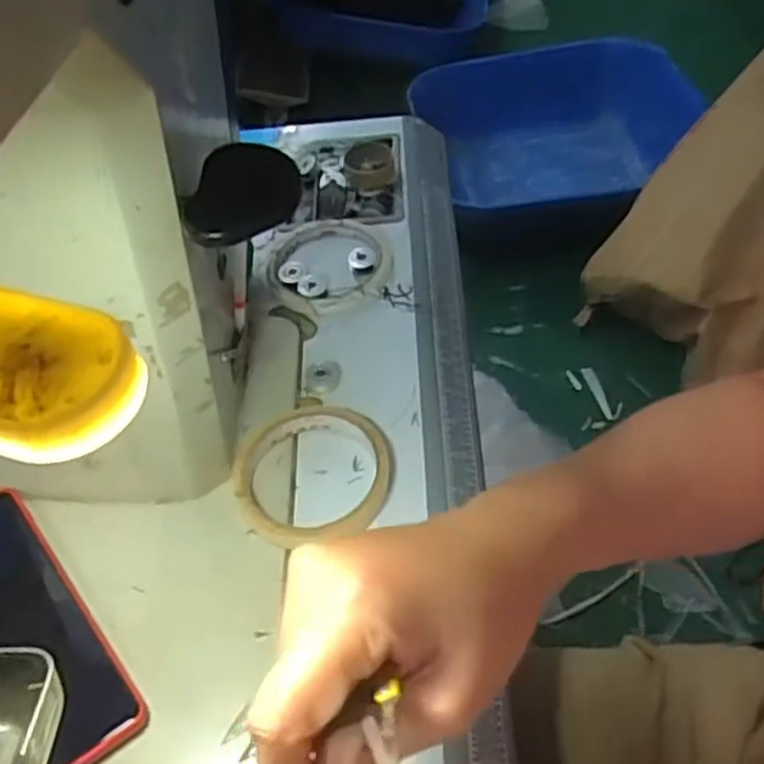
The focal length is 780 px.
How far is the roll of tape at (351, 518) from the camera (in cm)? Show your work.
Endpoints: (233, 477), (393, 477)
Actual size: about 9.5 cm
Size in pixels = 393 - 233 = 160 px
Depth = focal length * actual size / size in pixels = 780 * 9.5 / 160 = 46.3 cm
